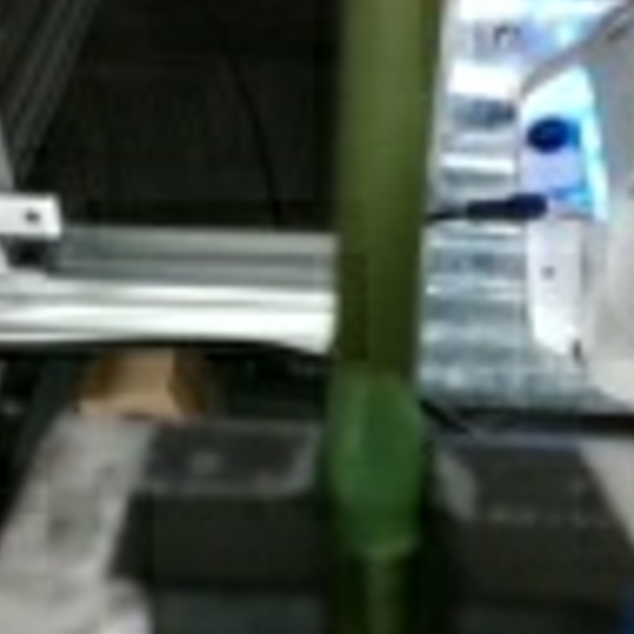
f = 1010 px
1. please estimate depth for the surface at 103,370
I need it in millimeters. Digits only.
1460
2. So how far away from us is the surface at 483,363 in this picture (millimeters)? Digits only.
536
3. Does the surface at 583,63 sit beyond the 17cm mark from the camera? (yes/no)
yes
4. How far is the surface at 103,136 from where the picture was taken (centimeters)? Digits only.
148.8
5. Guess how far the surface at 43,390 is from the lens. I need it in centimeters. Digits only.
142.7
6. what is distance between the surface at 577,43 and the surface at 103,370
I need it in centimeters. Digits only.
114.4
